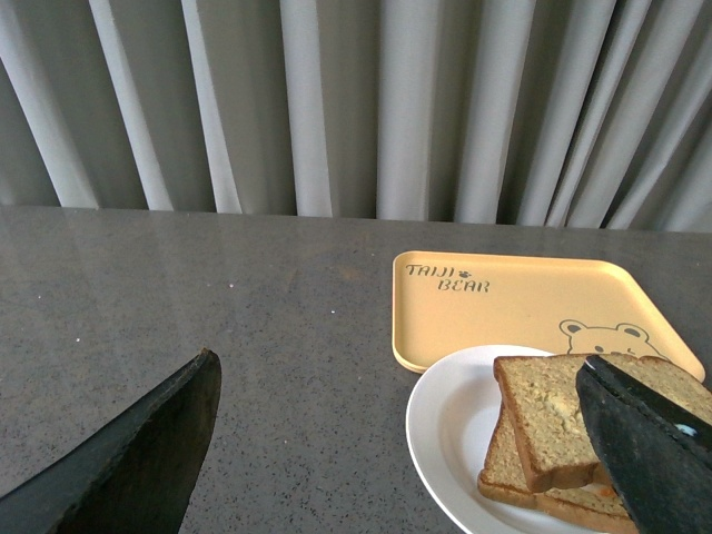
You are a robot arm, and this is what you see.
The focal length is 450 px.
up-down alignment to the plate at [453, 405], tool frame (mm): down by 220
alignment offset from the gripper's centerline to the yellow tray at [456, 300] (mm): right by 112; down by 225
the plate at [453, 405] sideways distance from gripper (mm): right by 76
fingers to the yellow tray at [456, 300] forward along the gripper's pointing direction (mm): 365
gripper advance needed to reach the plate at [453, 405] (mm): 195
